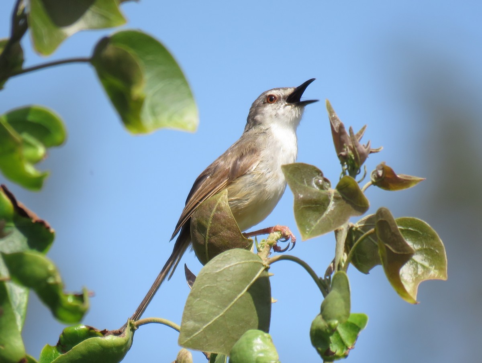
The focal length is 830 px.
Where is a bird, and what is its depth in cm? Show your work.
Location: (244, 170)
Opposite edges: (134, 319), (313, 78)
Span in the image = sqrt((313 - 134)^2 + (319 - 78)^2) = 300 px
True span ≈ 11.7 cm
Depth = focal length * true span / span in the image = 830 * 11.7 / 300 = 32.4 cm
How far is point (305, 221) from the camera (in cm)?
16.4
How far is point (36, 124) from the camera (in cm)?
14.9
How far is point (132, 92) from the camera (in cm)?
14.7
